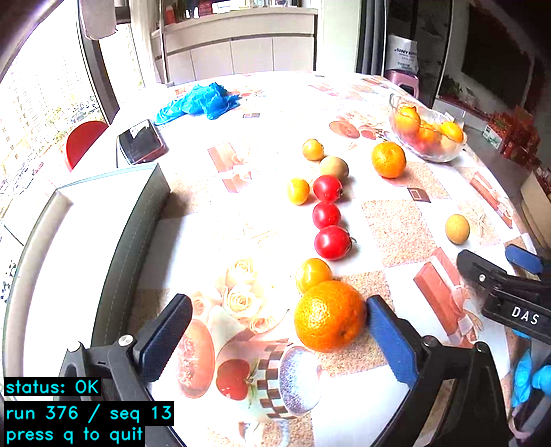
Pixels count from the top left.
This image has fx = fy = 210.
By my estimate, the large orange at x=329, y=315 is 0.091 m from the camera.
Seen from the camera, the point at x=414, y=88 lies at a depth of 1.117 m.
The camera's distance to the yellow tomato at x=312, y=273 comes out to 0.119 m.
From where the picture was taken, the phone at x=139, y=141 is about 0.251 m away.
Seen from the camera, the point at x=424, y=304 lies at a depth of 0.121 m.
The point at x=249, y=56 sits 1.076 m from the camera.
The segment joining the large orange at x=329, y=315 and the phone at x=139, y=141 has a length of 0.336 m.
